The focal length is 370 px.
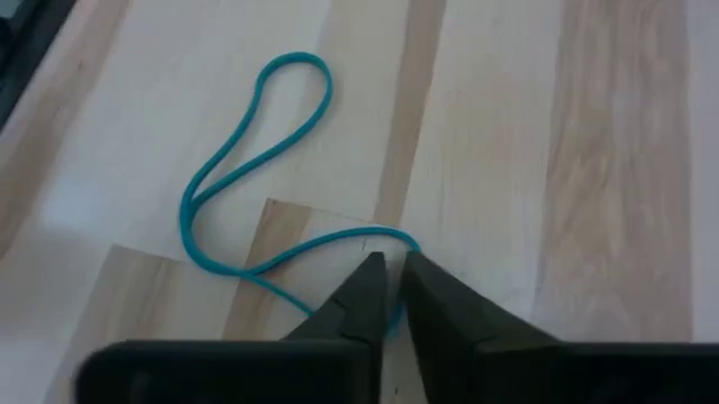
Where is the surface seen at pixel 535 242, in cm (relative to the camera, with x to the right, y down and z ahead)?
(4.0, 0.9, 8.4)

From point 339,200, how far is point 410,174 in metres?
0.02

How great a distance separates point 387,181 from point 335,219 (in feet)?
0.05

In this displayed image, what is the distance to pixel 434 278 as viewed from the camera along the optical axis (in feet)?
0.25

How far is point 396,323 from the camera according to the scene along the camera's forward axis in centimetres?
8.2

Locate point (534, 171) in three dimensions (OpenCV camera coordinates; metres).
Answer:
(0.041, -0.008, 0.087)

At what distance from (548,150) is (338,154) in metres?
0.05

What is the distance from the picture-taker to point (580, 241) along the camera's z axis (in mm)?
83

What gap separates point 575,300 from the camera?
81mm

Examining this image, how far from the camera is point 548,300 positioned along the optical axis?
0.265ft

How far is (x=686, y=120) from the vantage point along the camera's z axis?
9.5 centimetres

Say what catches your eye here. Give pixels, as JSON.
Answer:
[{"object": "teal band", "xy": [242, 168]}]

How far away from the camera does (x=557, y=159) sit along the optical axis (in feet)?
0.29

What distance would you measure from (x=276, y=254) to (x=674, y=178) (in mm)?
96

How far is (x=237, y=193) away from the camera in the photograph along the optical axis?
0.282 feet
